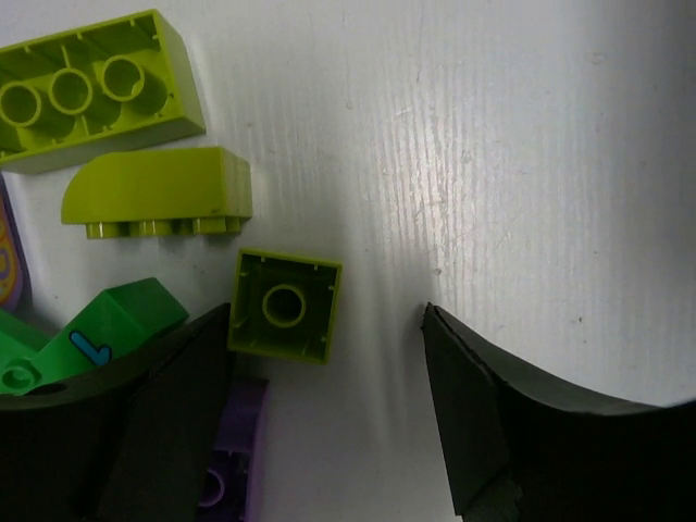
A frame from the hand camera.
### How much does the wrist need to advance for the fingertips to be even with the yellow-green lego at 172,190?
0.9 cm.

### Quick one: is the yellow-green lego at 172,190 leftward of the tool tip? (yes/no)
Yes.

